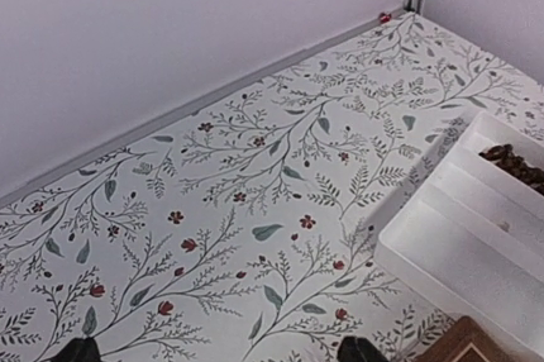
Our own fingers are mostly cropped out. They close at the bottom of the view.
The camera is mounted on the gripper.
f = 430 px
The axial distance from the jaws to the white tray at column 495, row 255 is 0.23 metres.
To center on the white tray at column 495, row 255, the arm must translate right.
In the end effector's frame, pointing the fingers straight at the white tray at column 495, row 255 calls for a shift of 0.29 metres to the right and 0.18 metres down.
